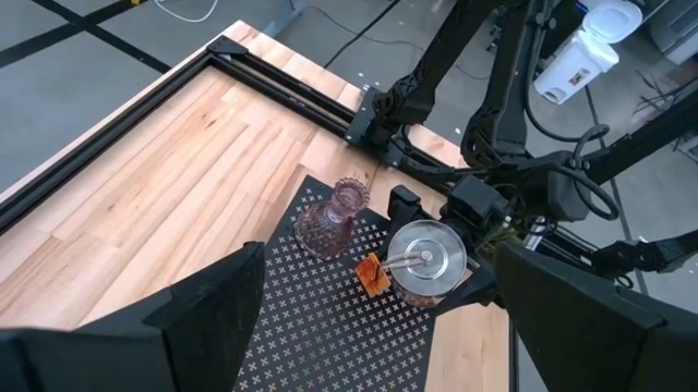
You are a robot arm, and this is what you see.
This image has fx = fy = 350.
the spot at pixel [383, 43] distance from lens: 2.82 metres
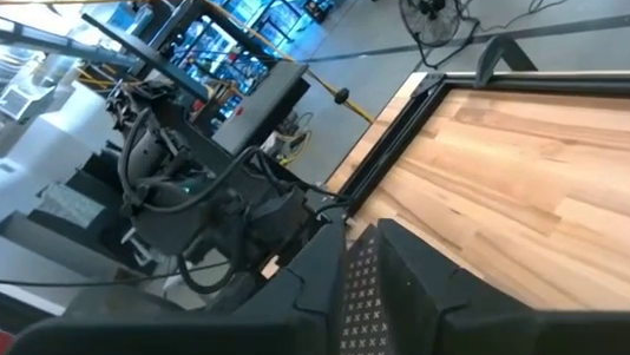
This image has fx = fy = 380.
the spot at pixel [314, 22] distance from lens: 5.42 metres
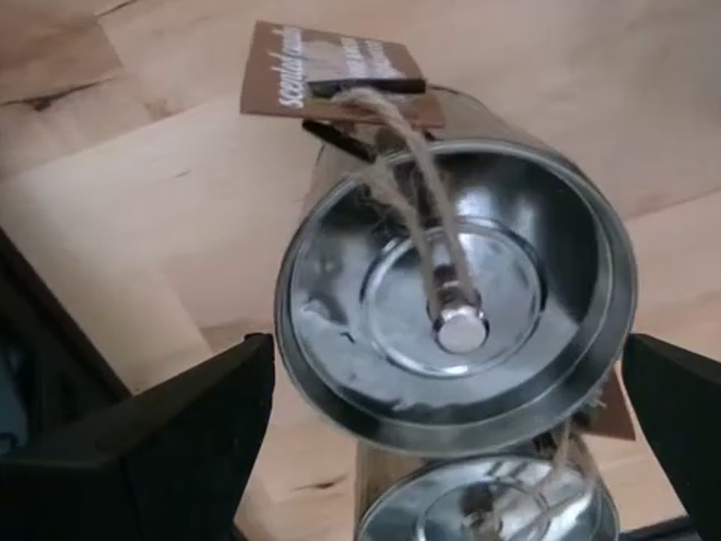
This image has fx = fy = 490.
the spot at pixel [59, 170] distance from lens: 0.18 metres
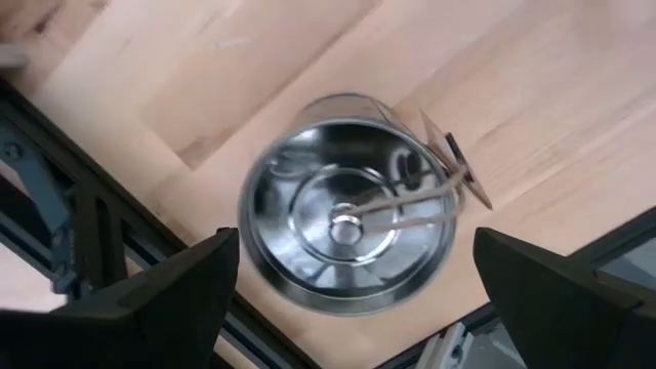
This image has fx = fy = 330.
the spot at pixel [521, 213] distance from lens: 0.21 metres
